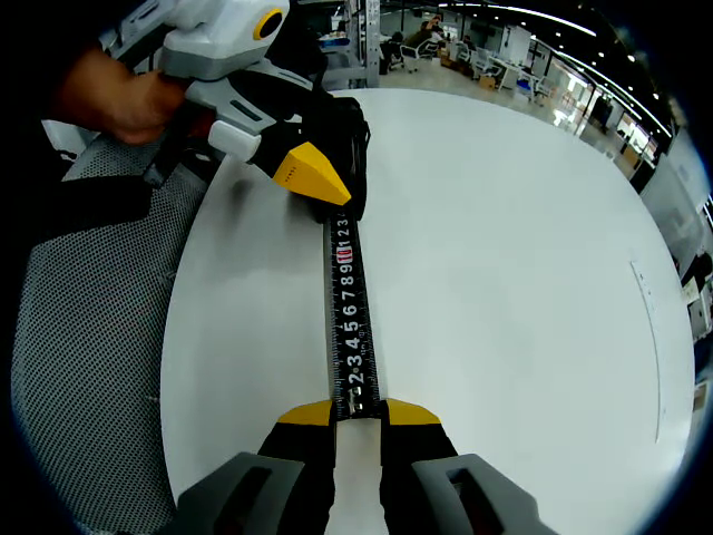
Input: distance camera the blade near (347,301)
Measure in centimeters. Just the number.
Output: 12.9
Input: What's nearer the camera in this picture, the spot at pixel (467,246) or the spot at pixel (438,338)?
Output: spot at pixel (438,338)
Input: Of the spot at pixel (450,339) and the spot at pixel (404,254), which is a longer way from the camera?
Output: spot at pixel (404,254)
